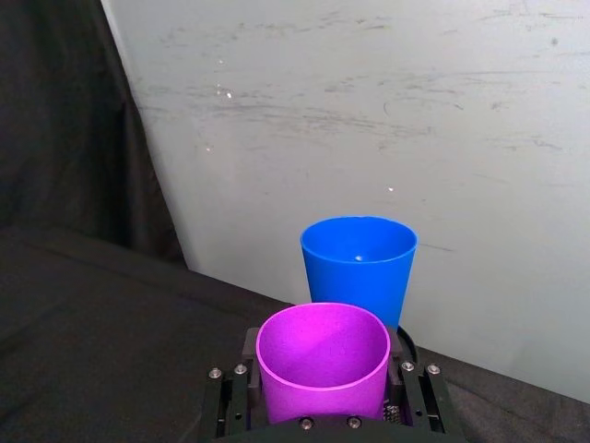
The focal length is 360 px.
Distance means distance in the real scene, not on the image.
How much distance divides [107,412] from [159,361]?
6.1 cm

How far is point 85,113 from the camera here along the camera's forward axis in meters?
0.718

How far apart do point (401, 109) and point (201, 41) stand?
388mm

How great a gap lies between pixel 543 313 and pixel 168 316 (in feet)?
1.738

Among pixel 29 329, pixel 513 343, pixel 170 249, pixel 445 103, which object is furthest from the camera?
pixel 170 249

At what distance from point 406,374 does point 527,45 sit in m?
0.434

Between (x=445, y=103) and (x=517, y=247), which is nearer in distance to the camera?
(x=445, y=103)

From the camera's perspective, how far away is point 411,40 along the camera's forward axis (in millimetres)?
468

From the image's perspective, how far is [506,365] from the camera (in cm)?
60.8

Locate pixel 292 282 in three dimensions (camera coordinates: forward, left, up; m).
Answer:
(0.813, 0.004, -0.136)

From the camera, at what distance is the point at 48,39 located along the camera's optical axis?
64.2cm

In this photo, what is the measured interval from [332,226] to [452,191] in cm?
34.3

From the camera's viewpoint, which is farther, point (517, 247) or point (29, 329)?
point (517, 247)

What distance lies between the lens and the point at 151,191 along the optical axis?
2.807 ft

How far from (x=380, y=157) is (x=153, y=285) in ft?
1.243

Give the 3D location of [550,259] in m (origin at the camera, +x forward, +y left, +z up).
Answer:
(0.495, -0.353, -0.052)

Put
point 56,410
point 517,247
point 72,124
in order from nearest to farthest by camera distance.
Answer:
point 56,410 → point 517,247 → point 72,124

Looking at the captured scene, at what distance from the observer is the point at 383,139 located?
0.550 metres

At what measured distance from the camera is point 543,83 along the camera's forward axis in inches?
16.29

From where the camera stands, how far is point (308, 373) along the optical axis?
0.156m

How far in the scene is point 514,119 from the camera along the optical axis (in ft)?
1.458

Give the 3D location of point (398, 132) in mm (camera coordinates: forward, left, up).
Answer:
(532, -153, 132)
